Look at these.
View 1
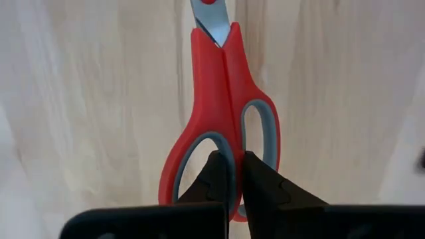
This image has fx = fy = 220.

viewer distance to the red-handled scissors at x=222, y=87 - 9.2cm
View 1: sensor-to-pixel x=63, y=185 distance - 25.1cm
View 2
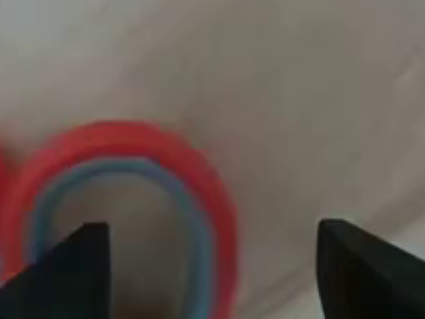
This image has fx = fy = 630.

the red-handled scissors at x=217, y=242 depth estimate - 11.6cm
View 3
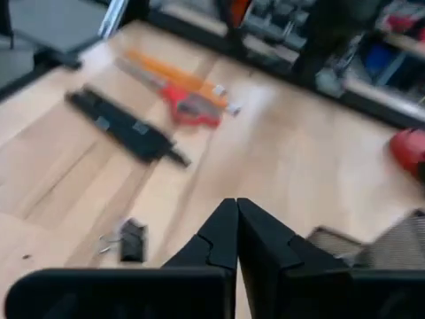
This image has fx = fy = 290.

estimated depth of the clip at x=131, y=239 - 24.2cm
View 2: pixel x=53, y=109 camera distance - 11.4cm
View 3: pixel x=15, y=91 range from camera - 32.9cm
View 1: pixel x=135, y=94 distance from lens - 19.9cm
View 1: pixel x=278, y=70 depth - 17.4cm
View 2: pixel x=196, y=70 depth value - 11.3cm
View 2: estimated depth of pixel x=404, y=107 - 11.6cm
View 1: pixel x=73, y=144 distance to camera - 22.8cm
